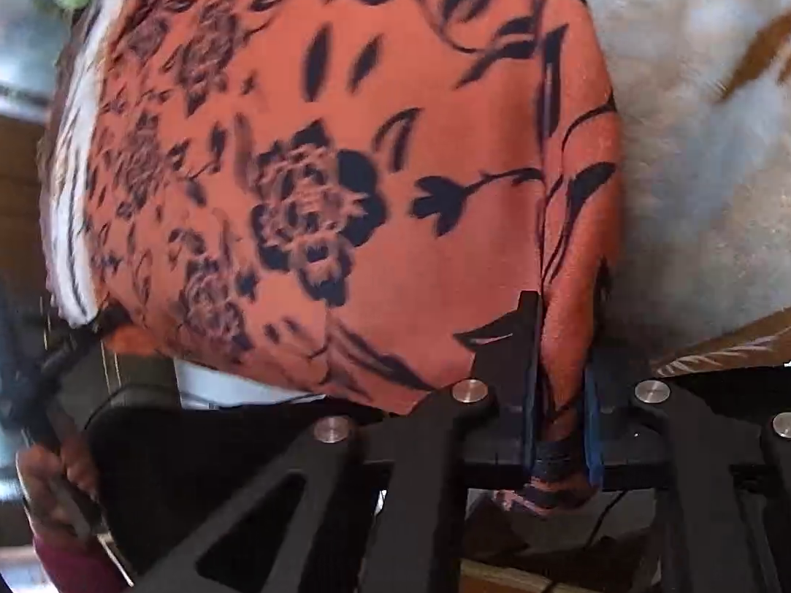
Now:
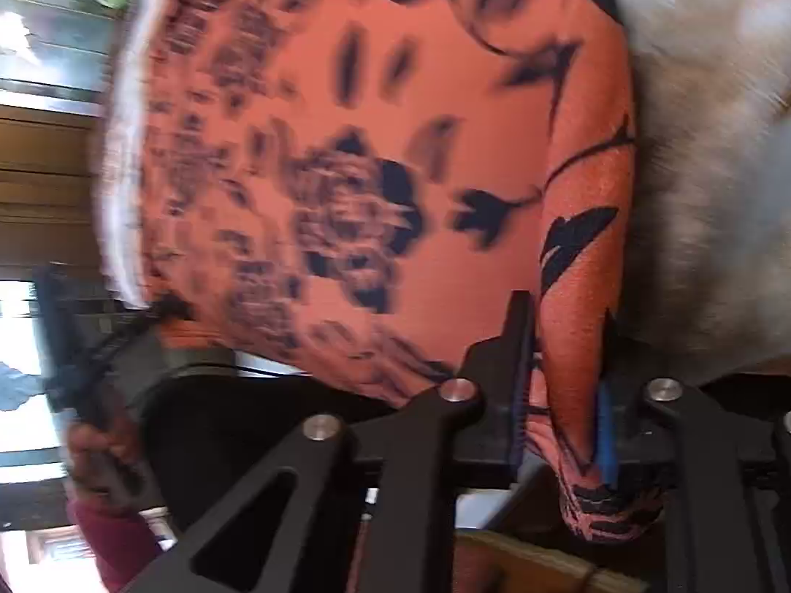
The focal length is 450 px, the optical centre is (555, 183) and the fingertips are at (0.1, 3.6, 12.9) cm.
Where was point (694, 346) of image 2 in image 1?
[645, 319]
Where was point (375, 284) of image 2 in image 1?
[333, 276]
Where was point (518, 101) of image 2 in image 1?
[477, 93]
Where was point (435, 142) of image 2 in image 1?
[397, 133]
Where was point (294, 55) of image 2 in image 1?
[259, 54]
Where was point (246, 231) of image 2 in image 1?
[201, 229]
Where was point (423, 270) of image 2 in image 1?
[381, 258]
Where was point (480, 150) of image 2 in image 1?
[439, 138]
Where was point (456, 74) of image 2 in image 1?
[420, 70]
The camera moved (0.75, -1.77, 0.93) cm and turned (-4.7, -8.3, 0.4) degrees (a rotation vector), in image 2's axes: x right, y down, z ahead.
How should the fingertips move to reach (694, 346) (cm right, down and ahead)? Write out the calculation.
Same point in image 1: (645, 319)
Lens distortion: too large to triangulate
Depth: about 13.5 cm
Right of the camera: about 4.5 cm
Down from the camera: about 5.3 cm
From the fingertips = (right, down, depth) - fingertips = (4.5, 5.3, 13.5) - (0.1, 3.6, 12.9) = (4.4, 1.7, 0.6) cm
Between the fingers? maybe
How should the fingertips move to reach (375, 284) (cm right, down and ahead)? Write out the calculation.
Same point in image 1: (333, 276)
Lens distortion: noticeable, but triangulation still works here
With the camera's turn undone = (333, 276) rotated by (4.7, 8.3, -0.4) degrees = (412, 235)
Disparity in y = 235 - 284 = -49 px
Pixels from centre = 235 - 183 = 52 px
Depth = (focal length * move down - pixels from centre * move ahead) / disparity = (450 * (-1.77) - 52 * 0.93) / (-49) = (-796.5 - 48.36) / (-49) = -844.86 / (-49) = 17.2 cm
Right of the camera: about -7.4 cm
Down from the camera: about 4.2 cm
From the fingertips = (right, down, depth) - fingertips = (-7.4, 4.2, 17.2) - (0.1, 3.6, 12.9) = (-7.5, 0.6, 4.3) cm
Between the fingers? no
